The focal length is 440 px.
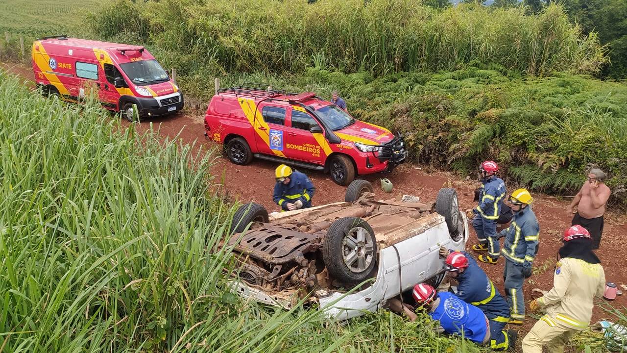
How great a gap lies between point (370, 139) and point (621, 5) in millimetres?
18395

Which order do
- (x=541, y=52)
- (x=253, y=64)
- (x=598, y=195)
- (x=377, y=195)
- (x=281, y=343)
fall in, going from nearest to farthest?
(x=281, y=343) < (x=598, y=195) < (x=377, y=195) < (x=541, y=52) < (x=253, y=64)

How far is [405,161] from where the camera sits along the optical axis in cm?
1103

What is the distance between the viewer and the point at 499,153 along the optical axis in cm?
975

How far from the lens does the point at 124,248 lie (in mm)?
2916

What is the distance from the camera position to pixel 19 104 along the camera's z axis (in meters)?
5.66

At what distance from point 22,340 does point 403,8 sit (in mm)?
13266

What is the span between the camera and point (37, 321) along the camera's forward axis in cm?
252

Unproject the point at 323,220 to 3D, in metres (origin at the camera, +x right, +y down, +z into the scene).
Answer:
(0.13, 0.58, 5.78)

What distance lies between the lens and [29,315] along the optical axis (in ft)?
8.32

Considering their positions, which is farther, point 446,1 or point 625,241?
point 446,1

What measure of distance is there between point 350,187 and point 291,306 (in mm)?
3427

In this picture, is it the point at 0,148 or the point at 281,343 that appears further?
the point at 0,148

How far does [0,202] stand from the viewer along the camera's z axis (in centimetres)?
353

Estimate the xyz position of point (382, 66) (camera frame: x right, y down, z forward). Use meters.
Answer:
(2.15, -3.40, 13.70)

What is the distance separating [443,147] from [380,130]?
177 centimetres

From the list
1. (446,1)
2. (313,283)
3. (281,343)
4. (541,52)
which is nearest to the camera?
(281,343)

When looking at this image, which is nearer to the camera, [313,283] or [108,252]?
[108,252]

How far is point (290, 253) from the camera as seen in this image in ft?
14.9

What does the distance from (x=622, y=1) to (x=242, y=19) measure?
17.6 metres

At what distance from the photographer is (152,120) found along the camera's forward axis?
14156 mm

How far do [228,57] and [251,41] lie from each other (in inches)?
50.6

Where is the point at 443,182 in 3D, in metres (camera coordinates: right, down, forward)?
(2.99, 0.13, 10.15)
